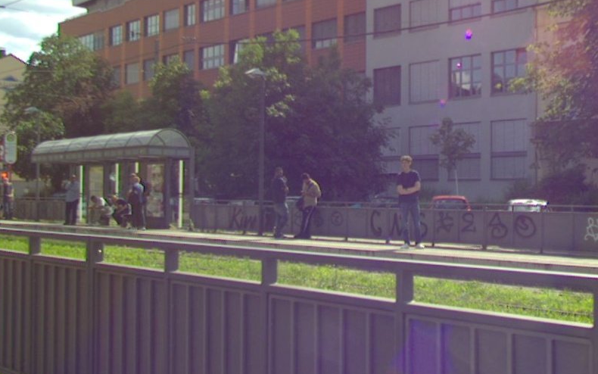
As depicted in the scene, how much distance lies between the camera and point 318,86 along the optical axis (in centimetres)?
3951

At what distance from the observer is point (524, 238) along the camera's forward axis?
15076 mm

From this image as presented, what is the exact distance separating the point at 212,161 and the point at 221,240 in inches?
855

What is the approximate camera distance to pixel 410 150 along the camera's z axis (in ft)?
167

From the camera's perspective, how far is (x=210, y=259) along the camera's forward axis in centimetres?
1812

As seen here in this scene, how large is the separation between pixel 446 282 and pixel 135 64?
228 ft

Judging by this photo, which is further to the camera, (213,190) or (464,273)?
(213,190)

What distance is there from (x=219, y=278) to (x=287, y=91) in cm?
2744

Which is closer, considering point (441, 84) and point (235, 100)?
point (235, 100)

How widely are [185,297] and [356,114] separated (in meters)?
32.2

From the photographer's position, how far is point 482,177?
45978 millimetres

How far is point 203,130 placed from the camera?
1726 inches

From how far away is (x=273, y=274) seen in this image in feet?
48.0

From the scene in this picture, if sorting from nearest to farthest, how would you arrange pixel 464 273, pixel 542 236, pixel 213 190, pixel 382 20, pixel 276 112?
pixel 464 273
pixel 542 236
pixel 276 112
pixel 213 190
pixel 382 20

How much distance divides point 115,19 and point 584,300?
7771 cm

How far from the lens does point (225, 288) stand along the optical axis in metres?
12.3

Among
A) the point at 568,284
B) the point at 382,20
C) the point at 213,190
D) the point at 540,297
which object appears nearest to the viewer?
the point at 540,297

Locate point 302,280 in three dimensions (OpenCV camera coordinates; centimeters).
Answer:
(9, 157, 1321)

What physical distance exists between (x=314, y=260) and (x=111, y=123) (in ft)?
136

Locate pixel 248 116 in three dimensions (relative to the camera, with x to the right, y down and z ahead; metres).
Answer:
(-2.44, -3.48, 38.87)

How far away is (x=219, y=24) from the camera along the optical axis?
6786cm

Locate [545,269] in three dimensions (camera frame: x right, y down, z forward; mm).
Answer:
(4016, 1325, 11951)

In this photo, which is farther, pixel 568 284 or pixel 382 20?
pixel 382 20
